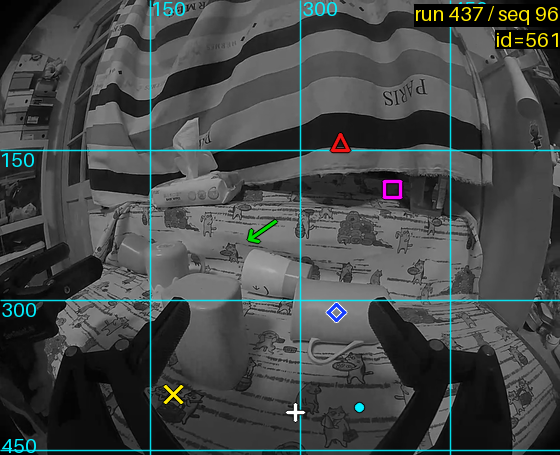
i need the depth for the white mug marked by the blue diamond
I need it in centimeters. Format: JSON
{"answer_cm": 21.6}
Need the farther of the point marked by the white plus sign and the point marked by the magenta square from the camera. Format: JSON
{"answer": "point marked by the magenta square"}
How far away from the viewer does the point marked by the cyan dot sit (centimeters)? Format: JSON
{"answer_cm": 14.2}
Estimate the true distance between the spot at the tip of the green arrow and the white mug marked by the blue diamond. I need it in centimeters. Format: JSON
{"answer_cm": 24.3}
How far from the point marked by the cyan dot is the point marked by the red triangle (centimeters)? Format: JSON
{"answer_cm": 37.4}
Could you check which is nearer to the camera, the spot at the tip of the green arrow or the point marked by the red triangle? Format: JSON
{"answer": "point marked by the red triangle"}
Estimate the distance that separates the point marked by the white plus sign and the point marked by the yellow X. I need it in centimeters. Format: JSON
{"answer_cm": 11.9}
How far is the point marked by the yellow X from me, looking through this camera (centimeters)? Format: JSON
{"answer_cm": 15.0}
